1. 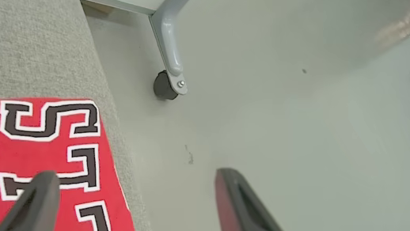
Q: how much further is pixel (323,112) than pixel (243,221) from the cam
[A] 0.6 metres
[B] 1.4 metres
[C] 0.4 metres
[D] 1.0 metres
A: B
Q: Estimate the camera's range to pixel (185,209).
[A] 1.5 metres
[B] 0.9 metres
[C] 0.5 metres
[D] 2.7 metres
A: B
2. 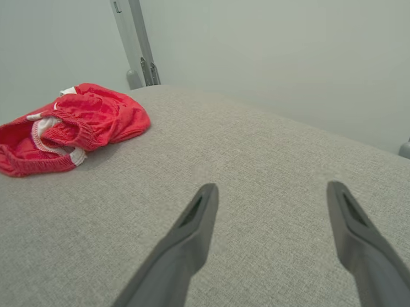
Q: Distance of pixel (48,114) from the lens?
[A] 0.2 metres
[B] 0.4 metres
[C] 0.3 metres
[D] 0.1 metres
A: B
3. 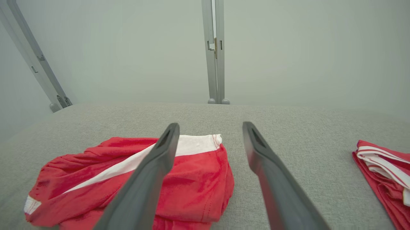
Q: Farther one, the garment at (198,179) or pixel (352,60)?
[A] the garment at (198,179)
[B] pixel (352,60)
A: B
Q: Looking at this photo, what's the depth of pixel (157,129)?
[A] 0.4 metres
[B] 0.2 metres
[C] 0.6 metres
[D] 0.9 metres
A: A
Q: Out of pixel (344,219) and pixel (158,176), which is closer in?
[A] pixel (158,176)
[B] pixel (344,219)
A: A
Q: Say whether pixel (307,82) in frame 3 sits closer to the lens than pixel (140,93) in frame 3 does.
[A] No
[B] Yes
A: B
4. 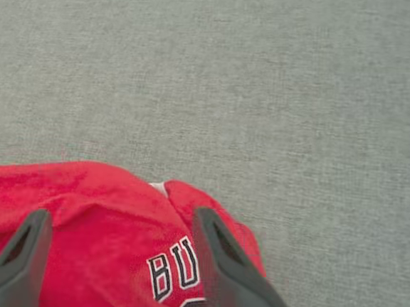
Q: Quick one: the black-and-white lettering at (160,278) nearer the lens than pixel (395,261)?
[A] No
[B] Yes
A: B
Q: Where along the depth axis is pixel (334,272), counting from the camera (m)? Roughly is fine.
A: 0.2 metres
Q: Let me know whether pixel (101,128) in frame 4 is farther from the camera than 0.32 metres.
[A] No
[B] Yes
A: A
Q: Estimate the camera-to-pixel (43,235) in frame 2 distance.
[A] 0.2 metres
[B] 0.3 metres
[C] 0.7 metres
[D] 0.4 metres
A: B
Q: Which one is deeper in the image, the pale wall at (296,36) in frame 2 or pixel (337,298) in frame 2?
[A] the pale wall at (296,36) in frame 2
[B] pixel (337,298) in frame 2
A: A
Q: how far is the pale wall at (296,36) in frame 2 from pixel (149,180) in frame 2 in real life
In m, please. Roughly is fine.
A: 0.5 metres
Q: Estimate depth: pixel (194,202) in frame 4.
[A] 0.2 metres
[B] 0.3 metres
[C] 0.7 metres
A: A
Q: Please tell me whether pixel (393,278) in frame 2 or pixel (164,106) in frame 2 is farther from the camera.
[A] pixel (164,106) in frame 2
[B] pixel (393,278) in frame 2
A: A
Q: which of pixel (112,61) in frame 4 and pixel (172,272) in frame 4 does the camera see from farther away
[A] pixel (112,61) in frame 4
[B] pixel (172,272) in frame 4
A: A
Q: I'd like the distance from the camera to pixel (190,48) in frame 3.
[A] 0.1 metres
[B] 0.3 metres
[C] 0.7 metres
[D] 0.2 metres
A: C
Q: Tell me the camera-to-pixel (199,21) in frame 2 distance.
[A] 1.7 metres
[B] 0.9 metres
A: B
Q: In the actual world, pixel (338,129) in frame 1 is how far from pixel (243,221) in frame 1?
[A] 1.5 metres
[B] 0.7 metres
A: A
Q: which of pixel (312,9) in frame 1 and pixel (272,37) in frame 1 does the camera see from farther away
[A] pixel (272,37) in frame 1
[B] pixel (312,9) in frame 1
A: B
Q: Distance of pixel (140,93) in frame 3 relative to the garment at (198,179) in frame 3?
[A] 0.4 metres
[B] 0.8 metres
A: B
